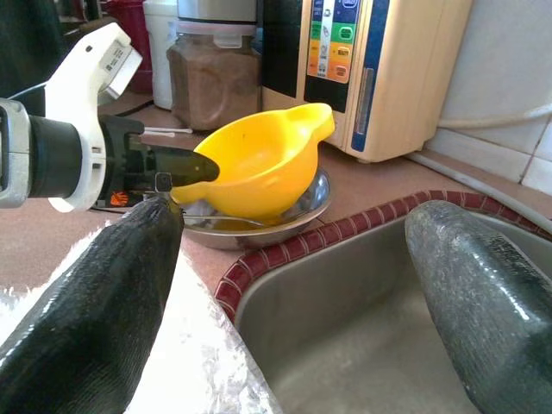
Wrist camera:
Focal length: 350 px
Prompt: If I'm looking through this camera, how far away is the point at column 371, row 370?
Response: 360 mm

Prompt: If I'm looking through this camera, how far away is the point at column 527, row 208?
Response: 344 mm

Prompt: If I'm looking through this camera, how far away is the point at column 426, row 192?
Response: 385 mm

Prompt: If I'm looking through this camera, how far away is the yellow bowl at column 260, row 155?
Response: 336 mm

